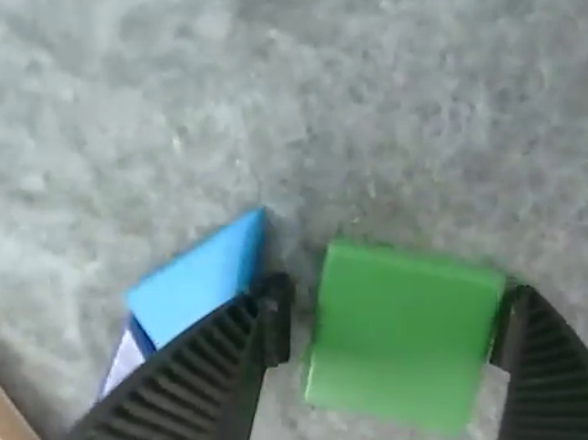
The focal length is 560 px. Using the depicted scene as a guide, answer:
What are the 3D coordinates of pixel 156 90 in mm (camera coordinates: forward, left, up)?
(115, 28, 27)

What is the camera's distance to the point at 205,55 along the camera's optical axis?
11.3cm

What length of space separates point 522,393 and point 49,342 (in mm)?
100

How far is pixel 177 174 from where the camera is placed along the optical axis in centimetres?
11.9

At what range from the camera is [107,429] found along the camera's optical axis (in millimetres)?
84

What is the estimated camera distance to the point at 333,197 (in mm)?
116

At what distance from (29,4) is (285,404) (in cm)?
10.0

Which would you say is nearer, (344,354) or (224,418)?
(224,418)

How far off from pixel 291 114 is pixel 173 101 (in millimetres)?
24

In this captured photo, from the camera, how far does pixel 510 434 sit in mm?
83

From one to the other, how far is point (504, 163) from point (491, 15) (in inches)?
1.12

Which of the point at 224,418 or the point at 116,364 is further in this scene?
the point at 116,364

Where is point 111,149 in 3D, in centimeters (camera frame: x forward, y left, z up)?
(11.9, 3.8, 1.5)

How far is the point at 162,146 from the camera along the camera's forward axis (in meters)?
0.118

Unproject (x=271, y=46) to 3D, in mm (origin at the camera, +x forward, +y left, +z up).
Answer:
(111, 4, 34)

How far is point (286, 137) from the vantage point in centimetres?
11.4

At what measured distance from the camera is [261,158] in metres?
0.116

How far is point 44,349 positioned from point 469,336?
0.305ft

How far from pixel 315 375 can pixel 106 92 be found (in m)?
0.072

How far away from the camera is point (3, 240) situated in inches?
4.98

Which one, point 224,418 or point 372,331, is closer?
point 224,418
